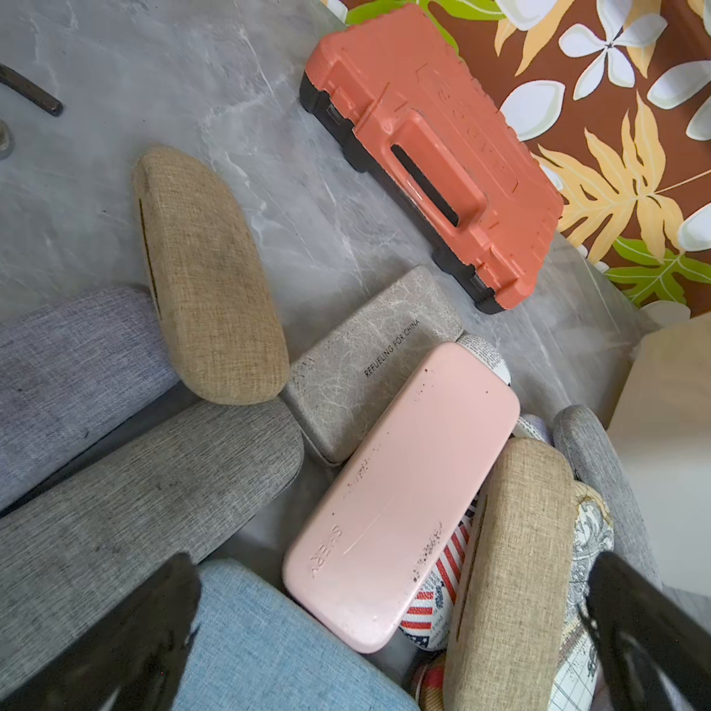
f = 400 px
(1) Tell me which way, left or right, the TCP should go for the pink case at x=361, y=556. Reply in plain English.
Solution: The pink case at x=361, y=556 lies to the gripper's left.
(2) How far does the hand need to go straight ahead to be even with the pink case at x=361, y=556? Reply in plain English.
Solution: Looking down the gripper's axis, the fingertips are behind the pink case at x=361, y=556 by 8.1cm.
